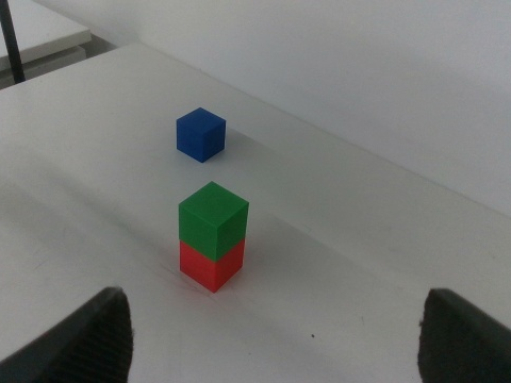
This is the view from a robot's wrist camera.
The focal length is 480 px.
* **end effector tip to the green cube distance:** 35.5 cm.
